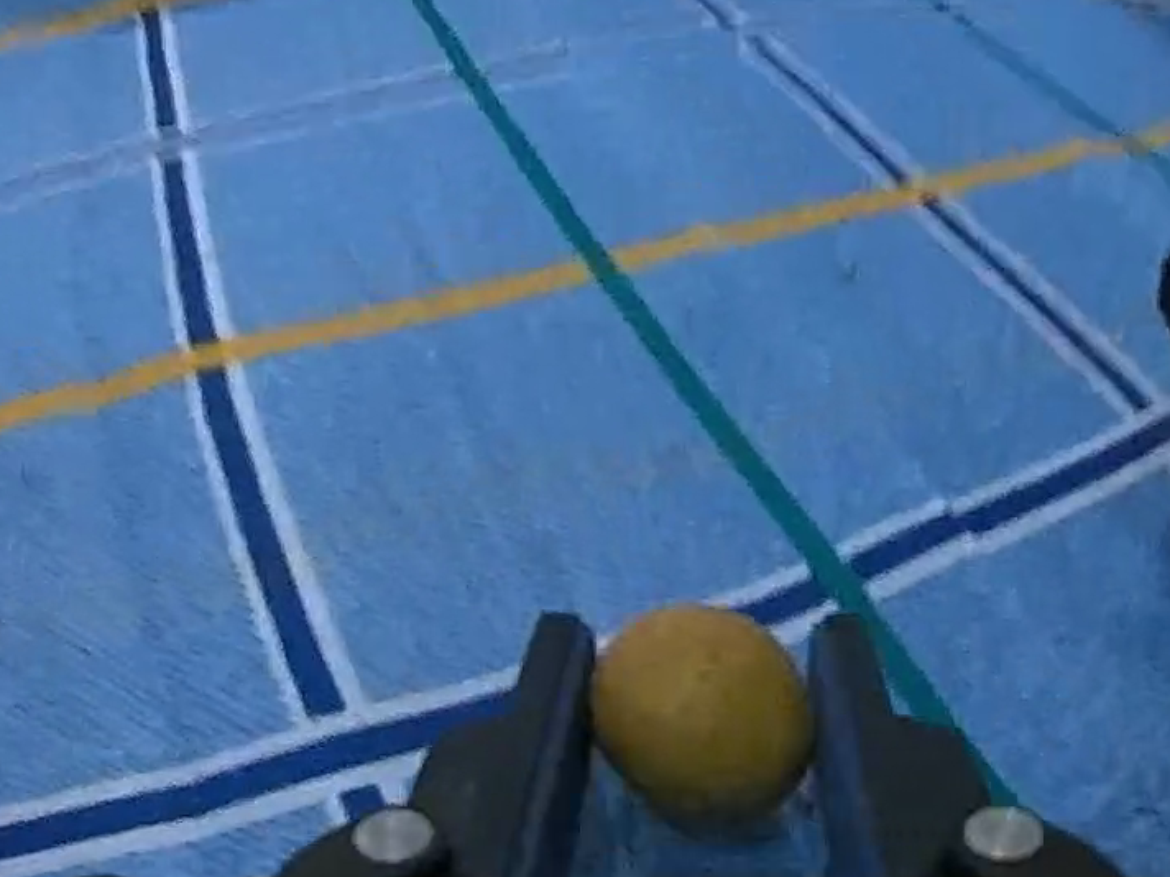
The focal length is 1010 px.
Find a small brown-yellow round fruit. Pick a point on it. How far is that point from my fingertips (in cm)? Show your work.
Where the fingertips would meet: pixel (698, 654), depth: about 13.1 cm
Small brown-yellow round fruit: pixel (695, 695), depth: about 10.4 cm
Ahead = object depth - fingertip depth = 10.4 - 13.1 = -2.7 cm
Right of the fingertips: about 0.0 cm
Down from the fingertips: about -0.2 cm
Total distance = sqrt(ahead^2 + right^2 + down^2) = sqrt((-2.7)^2 + 0.0^2 + (-0.2)^2) = 2.7 cm
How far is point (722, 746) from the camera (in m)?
0.103
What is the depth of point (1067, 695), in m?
0.141
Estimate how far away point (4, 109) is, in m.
0.216
